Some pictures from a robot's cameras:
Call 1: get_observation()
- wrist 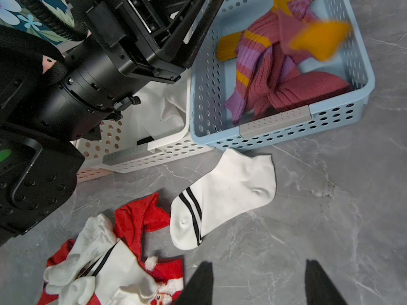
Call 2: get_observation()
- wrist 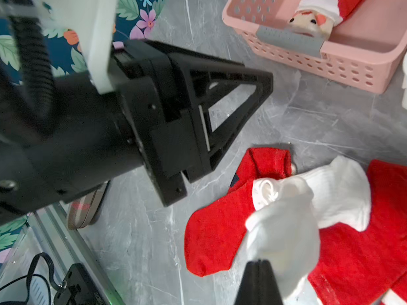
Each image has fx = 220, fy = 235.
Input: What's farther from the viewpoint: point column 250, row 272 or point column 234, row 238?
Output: Point column 234, row 238
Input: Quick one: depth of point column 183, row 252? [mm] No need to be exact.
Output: Approx. 327 millimetres
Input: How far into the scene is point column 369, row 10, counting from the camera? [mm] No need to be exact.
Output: Approx. 236 millimetres
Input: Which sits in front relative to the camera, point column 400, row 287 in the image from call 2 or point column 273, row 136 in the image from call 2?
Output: Point column 400, row 287 in the image from call 2
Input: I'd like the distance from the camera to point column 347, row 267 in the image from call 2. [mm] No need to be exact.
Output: Approx. 193 millimetres
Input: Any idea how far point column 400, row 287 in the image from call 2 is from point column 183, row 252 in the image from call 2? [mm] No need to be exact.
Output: Approx. 256 millimetres
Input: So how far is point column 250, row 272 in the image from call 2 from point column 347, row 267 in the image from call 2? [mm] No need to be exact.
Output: Approx. 177 millimetres
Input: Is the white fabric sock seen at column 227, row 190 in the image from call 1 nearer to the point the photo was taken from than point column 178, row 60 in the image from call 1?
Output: No
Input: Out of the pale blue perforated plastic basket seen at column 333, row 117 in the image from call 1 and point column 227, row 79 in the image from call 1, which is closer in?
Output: The pale blue perforated plastic basket seen at column 333, row 117 in the image from call 1
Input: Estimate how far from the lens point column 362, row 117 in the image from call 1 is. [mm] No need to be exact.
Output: Approx. 249 millimetres
